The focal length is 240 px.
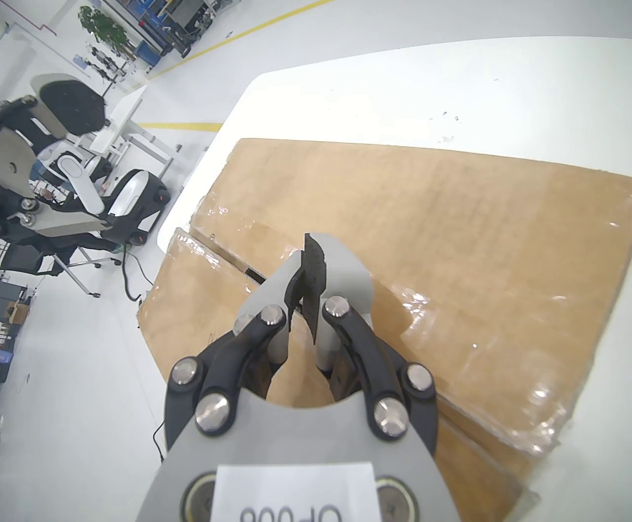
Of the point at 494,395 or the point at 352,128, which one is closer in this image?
the point at 494,395

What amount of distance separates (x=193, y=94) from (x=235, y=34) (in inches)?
39.85

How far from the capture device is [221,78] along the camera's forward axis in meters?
2.58

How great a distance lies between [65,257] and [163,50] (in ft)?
16.28

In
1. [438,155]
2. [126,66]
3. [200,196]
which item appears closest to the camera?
[438,155]

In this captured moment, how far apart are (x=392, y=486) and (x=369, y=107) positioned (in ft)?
1.58

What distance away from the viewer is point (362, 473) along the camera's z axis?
4.8cm

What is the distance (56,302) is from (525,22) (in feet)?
15.74

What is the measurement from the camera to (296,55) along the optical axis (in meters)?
1.86

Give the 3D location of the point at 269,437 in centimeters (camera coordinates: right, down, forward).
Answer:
(-0.9, 4.3, 5.5)

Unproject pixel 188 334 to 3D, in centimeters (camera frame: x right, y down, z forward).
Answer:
(-9.9, 6.7, 19.8)

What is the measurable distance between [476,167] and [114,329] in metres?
2.42

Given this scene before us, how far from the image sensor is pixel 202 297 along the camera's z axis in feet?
0.66

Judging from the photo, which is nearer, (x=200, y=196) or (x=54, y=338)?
(x=200, y=196)

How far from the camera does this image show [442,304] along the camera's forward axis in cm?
10.4

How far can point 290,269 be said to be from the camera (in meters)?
0.11

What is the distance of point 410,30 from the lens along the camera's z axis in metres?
1.25

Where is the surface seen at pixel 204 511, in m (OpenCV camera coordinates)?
(-0.020, 0.052, 0.044)

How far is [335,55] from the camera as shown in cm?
157.6

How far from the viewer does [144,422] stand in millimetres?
1309

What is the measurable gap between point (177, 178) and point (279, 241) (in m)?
2.50

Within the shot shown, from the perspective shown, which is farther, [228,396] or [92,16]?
[92,16]

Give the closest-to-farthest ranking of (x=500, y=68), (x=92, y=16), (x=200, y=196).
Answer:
(x=500, y=68) → (x=200, y=196) → (x=92, y=16)
